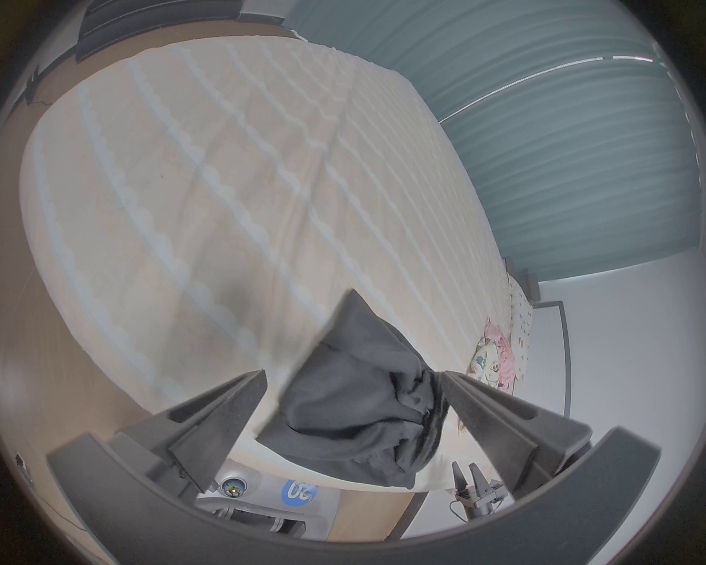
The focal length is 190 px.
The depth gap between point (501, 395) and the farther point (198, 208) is 79 millimetres.
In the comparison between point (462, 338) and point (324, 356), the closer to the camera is point (324, 356).
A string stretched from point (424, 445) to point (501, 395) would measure 296 millimetres.
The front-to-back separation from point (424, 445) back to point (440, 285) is 155 millimetres.
